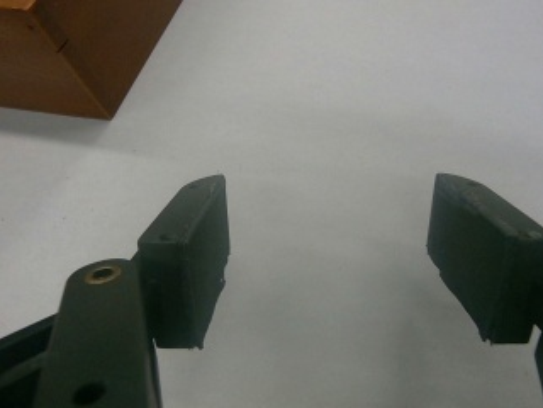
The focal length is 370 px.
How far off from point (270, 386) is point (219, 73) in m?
0.132

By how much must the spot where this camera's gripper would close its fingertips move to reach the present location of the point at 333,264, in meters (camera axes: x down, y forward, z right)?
(0.013, 0.009, 0.002)

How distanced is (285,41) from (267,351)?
5.48 inches

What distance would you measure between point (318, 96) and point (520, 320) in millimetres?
117

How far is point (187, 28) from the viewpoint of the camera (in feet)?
0.623

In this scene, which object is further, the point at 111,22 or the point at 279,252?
the point at 111,22

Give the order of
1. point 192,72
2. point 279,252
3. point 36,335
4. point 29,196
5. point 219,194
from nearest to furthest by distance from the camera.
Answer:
point 36,335, point 219,194, point 279,252, point 29,196, point 192,72

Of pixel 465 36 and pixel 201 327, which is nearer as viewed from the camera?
pixel 201 327

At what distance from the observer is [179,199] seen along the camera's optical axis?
8.6 centimetres

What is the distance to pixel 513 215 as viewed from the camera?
0.071m

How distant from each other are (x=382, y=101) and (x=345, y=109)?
0.017 meters

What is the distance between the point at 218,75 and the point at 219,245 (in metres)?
0.106

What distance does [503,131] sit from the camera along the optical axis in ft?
0.451

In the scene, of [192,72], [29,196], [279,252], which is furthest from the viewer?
[192,72]

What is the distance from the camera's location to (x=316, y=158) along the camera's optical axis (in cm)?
14.2

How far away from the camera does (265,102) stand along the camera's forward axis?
0.159 metres

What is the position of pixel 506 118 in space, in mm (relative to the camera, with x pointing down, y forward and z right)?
(-35, 140, 95)

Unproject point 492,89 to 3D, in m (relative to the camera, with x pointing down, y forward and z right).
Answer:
(-0.049, 0.148, 0.094)

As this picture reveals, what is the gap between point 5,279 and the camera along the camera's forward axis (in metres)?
0.133

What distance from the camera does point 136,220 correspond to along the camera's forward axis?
0.139 meters

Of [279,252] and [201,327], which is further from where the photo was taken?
[279,252]

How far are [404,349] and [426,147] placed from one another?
7.6cm

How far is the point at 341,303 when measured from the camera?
0.374 feet

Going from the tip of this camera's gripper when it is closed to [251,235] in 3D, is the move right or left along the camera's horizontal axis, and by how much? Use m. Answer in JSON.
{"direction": "left", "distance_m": 0.025}

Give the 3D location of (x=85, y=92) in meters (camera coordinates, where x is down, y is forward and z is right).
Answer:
(-0.043, 0.149, -0.071)

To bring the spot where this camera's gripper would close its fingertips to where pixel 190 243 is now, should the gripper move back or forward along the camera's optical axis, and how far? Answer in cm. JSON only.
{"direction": "back", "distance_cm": 3.9}

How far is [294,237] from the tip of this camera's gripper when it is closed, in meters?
0.020
